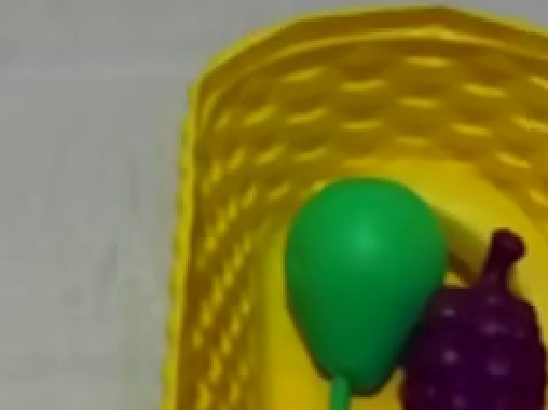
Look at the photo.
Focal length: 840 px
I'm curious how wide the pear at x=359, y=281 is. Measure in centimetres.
Close to 5.5 cm.
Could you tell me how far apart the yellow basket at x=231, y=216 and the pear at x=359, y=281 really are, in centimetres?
Around 5.4 cm, point to point.
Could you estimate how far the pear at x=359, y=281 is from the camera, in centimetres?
30.6 cm, roughly.
